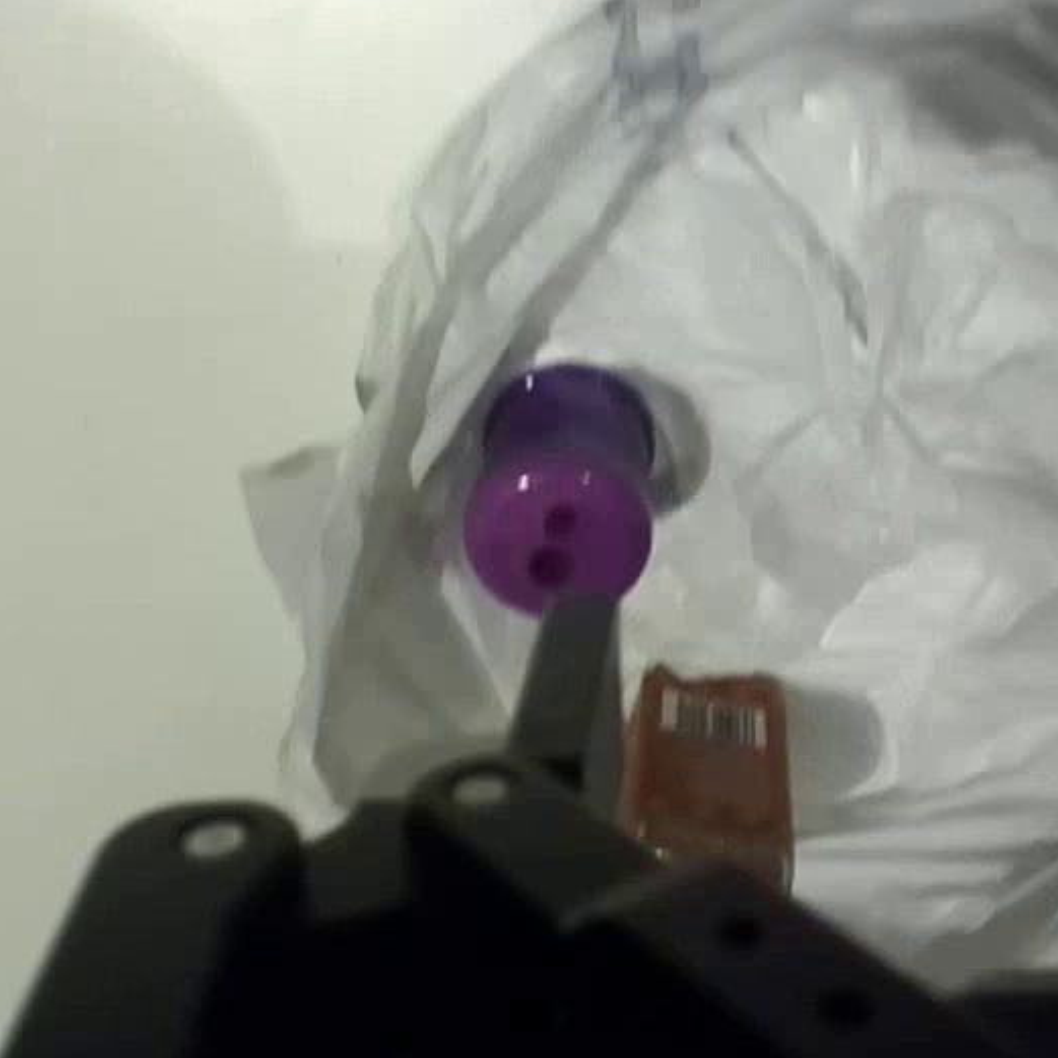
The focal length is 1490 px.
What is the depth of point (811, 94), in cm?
34.2
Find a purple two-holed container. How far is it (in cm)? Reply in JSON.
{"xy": [561, 524], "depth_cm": 35.4}
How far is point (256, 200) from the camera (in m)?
0.380
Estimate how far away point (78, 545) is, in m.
0.424
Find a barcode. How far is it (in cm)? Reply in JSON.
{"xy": [713, 721], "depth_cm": 40.8}
